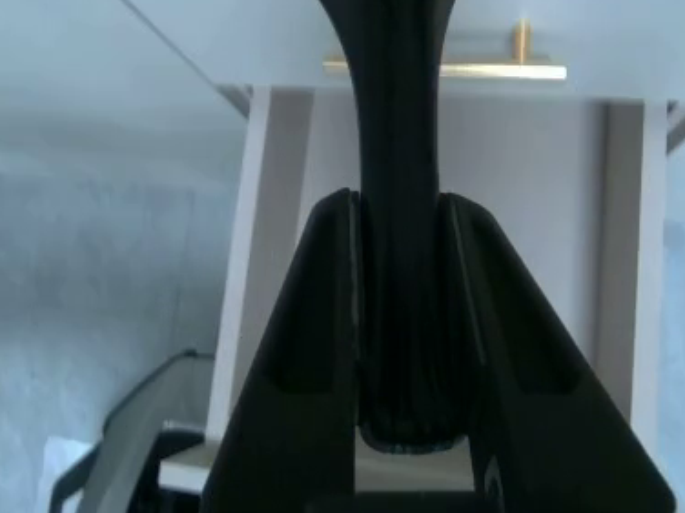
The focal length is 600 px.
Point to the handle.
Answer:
(388, 119)

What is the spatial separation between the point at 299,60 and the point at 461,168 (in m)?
0.259

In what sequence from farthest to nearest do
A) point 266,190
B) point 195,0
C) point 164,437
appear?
point 164,437, point 266,190, point 195,0

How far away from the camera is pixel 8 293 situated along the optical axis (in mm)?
1166

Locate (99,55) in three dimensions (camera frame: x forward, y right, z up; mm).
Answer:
(451, -188, 156)

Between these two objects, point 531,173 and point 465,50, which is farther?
point 531,173

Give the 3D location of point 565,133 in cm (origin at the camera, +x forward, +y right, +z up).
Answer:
(61.6, 23.6, 13.1)

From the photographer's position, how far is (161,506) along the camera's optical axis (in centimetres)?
78.8

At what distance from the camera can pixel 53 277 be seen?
1.157m

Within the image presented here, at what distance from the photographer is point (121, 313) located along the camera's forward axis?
113.0cm

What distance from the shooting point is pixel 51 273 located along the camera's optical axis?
3.802ft

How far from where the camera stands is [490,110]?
0.627 meters

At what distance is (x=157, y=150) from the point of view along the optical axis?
75.5 cm

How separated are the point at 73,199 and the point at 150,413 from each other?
56.2cm

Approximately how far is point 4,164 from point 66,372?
0.403 m

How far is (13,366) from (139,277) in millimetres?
300

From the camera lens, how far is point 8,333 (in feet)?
3.799
